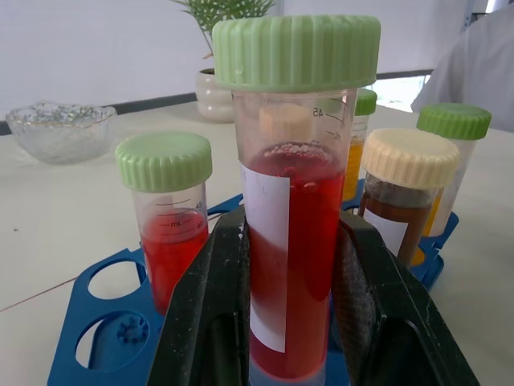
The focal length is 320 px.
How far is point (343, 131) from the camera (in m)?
0.067
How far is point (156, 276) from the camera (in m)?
0.136
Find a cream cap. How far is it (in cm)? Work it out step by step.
Location: (413, 158)
Endpoints: (364, 146), (455, 170)
Size in pixels = √((455 − 364)² + (170 − 146)²) = 94 px
Physical size ≈ 3.4 cm
Distance = focal length × physical size ÷ size in pixels = 320 × 3.4 ÷ 94 = 11.6 cm
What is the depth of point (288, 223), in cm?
7.0
